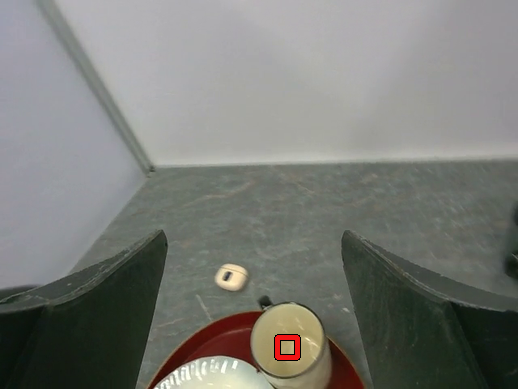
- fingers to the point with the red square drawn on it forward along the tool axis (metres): 0.039
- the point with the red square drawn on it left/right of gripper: right
